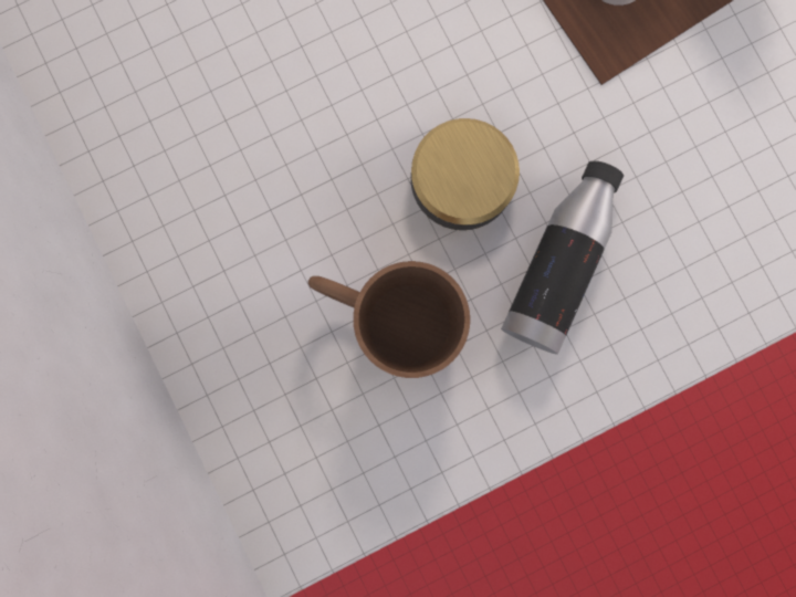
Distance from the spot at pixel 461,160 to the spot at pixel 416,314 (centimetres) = 12.7
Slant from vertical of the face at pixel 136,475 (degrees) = 0
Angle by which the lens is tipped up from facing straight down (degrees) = 5
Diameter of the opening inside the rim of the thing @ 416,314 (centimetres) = 7.2
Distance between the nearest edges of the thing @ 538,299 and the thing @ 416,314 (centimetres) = 3.4
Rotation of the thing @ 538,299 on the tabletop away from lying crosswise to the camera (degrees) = 65
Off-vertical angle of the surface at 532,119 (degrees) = 90
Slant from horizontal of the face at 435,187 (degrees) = 0
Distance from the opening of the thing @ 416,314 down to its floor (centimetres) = 10.0
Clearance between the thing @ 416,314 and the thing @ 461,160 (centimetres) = 4.7
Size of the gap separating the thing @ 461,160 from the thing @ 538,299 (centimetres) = 3.4
